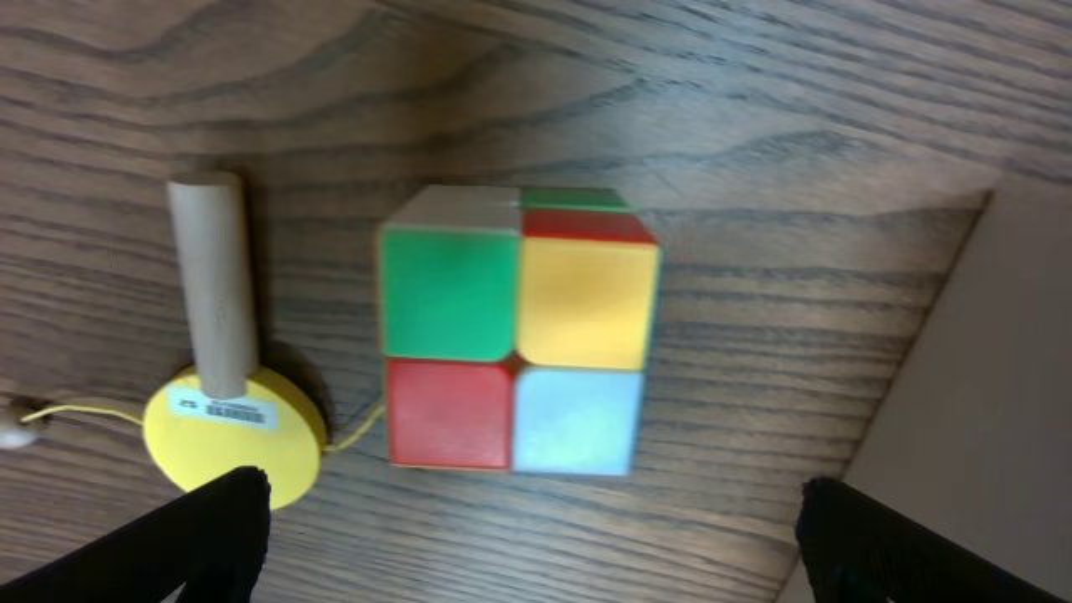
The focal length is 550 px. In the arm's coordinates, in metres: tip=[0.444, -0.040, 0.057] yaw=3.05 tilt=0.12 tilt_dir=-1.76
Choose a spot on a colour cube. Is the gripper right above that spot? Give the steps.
Colour cube: at (520, 267)
Spot straight below the gripper: (531, 453)
Gap right in the image ≈ -0.002 m
Gap up in the image ≈ 0.038 m
Image right, in the arm's axes = (cos(yaw), sin(yaw)) = (cos(3.05), sin(3.05)) = (-0.996, 0.091)
Image up, in the arm's axes = (-sin(yaw), cos(yaw)) = (-0.091, -0.996)
Move = gap right × image right + gap up × image up = -0.002 × (-0.996, 0.091) + 0.038 × (-0.091, -0.996) = (-0.001, -0.038) m
Goal = tip + move = (0.444, -0.040) + (-0.001, -0.038) = (0.443, -0.078) m
Distance to move = √((-0.001)² + (-0.038)²) = 0.038 m
Lined up (within 0.02 m)? 0.038 ≥ 0.02, so no
